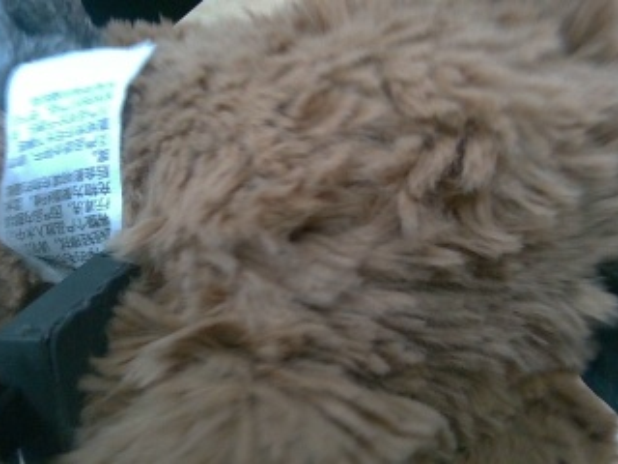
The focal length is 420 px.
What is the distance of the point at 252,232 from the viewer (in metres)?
0.07

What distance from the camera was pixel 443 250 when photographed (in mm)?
65

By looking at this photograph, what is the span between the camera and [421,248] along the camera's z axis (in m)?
0.07

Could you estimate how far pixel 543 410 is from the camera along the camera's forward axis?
7.3cm

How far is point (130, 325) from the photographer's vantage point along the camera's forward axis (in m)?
0.07

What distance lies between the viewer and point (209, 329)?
6.4 centimetres

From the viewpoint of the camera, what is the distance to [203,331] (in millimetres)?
64

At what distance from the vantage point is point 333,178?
0.211 ft

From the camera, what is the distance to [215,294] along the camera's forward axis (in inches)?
2.56
